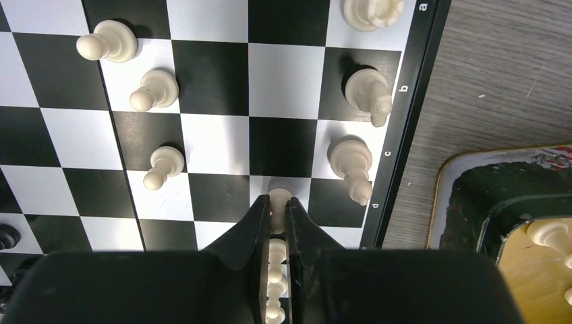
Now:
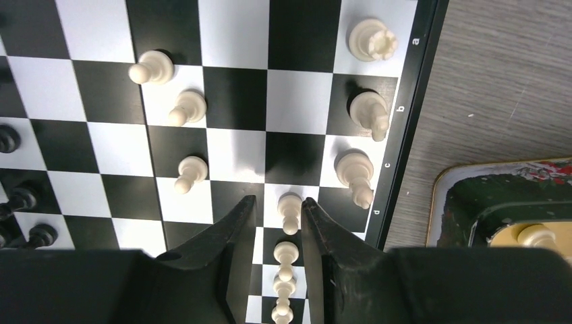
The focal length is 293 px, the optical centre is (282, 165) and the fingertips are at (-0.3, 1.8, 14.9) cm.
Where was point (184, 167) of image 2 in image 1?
[156, 159]
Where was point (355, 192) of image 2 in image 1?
[351, 185]
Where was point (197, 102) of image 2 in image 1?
[167, 83]
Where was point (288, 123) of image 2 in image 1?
[274, 106]
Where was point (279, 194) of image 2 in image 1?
[266, 187]
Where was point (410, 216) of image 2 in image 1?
[411, 208]
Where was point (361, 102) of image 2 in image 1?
[359, 81]
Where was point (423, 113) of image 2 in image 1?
[429, 93]
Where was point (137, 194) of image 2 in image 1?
[106, 190]
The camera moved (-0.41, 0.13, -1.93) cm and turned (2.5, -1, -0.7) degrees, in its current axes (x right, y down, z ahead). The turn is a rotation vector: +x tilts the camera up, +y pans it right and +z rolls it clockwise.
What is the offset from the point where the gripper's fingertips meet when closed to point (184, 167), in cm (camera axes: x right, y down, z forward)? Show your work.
In image 1: (156, 159)
Lens distortion: small
With the camera's turn undone = (156, 159) rotated by (-2.5, 1, 0.7) degrees = (162, 170)
Parallax in x = 162 - 184 = -22 px
Pixels from centre = 162 - 282 = -120 px
Depth = (focal length · move right - pixels from centre · move ahead) / parallax = (293 · (-0.41) - (-120) · (-1.93)) / (-22) = (-120.13 - 231.6) / (-22) = -351.73 / (-22) = 16.0 cm
Right of the camera = (x - centre x) · depth / focal length = (184 - 282) · 16.0 / 293 = -5.4 cm
Down from the camera = (y - centre y) · depth / focal length = (167 - 165) · 16.0 / 293 = 0.1 cm
Offset = (right, down, depth) - fingertips = (-5.4, 0.1, 16.0) - (-0.3, 1.8, 14.9) = (-5.1, -1.7, 1.1) cm
Would the fingertips close on that exact spot? no
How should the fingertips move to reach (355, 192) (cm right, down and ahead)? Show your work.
In image 1: (351, 185)
Lens distortion: small
With the camera's turn undone = (351, 185) rotated by (-2.5, 1, 0.7) degrees = (356, 199)
Parallax in y = 199 - 192 = 7 px, too small to triangulate
Estimated depth ≈ 13.5 cm
Right of the camera = (x - centre x) · depth / focal length = (355 - 282) · 13.5 / 293 = 3.4 cm
Down from the camera = (y - centre y) · depth / focal length = (192 - 165) · 13.5 / 293 = 1.2 cm
Offset = (right, down, depth) - fingertips = (3.4, 1.2, 13.5) - (-0.3, 1.8, 14.9) = (3.7, -0.6, -1.4) cm
Would the fingertips close on that exact spot? maybe
